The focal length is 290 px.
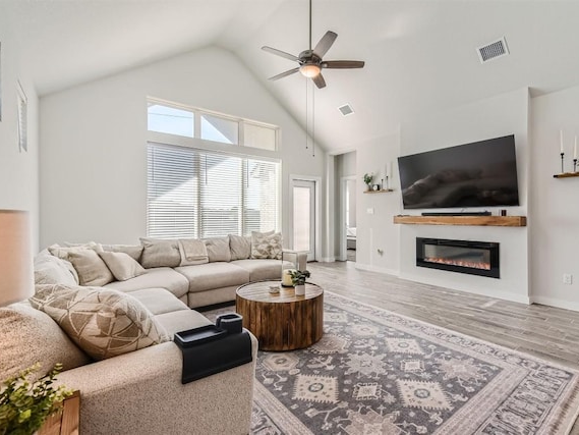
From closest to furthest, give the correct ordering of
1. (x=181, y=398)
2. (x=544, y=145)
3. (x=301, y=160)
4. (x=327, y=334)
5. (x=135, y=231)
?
(x=181, y=398)
(x=327, y=334)
(x=544, y=145)
(x=135, y=231)
(x=301, y=160)

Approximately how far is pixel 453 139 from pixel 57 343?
5.38 metres

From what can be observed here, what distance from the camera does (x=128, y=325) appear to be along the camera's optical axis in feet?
4.22

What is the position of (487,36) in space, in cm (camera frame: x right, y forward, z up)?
(248, 368, 227)

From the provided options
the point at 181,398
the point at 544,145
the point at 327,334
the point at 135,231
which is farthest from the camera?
the point at 135,231

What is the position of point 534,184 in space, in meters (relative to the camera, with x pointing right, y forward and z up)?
(3.37, 4.04, 0.45)

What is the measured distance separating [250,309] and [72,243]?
2.83 meters

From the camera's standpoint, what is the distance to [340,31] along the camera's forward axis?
451 cm

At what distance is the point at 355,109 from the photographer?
5779mm

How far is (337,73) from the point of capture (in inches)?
206

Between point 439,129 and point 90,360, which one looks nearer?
point 90,360

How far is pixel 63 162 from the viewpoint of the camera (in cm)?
417

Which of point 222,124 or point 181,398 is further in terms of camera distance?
point 222,124

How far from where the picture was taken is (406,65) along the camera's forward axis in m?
4.54

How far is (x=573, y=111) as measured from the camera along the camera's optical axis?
12.2 ft

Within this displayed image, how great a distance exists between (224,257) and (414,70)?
4.10m

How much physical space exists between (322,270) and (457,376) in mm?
4140

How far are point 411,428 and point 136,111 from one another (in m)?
5.30

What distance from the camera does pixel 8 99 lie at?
2.10 metres

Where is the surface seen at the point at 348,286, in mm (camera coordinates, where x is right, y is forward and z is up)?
(971, 4838, -1136)

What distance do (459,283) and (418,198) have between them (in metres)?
1.54

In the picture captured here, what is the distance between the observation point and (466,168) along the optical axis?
4490mm

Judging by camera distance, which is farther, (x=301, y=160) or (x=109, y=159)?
(x=301, y=160)
